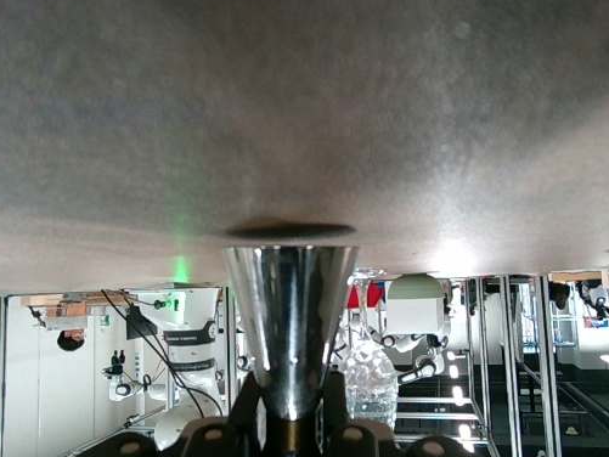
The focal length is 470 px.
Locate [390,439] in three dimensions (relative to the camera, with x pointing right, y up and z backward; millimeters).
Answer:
(23, -57, -124)

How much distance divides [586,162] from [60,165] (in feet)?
0.273

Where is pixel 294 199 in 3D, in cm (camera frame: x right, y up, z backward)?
(-0.2, 0.6, -10.0)

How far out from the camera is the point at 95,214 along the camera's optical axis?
109 millimetres

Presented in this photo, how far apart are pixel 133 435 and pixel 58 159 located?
0.250ft

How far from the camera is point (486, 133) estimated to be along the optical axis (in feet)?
0.202

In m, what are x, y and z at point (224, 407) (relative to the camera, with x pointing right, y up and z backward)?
(-0.208, -0.468, -1.225)

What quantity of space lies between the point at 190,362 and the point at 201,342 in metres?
0.055

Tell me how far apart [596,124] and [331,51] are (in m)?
0.040

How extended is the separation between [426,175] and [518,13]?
50mm

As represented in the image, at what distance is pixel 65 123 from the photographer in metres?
0.054

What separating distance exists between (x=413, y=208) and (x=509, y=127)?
0.059 meters

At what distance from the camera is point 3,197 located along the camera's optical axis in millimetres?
88

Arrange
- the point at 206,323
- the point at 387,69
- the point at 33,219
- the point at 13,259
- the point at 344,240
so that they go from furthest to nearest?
the point at 206,323 > the point at 13,259 > the point at 344,240 > the point at 33,219 > the point at 387,69

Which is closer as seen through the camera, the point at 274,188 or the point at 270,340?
the point at 274,188

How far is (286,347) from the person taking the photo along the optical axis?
12.2 centimetres

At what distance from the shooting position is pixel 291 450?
126 millimetres

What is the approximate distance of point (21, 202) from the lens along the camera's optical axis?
0.307ft

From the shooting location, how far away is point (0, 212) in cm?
10.3

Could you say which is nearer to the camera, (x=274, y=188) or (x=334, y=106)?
(x=334, y=106)

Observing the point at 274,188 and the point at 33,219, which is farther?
the point at 33,219

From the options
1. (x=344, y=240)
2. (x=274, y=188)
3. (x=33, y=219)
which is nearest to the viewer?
(x=274, y=188)

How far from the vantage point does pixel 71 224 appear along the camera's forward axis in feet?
0.398
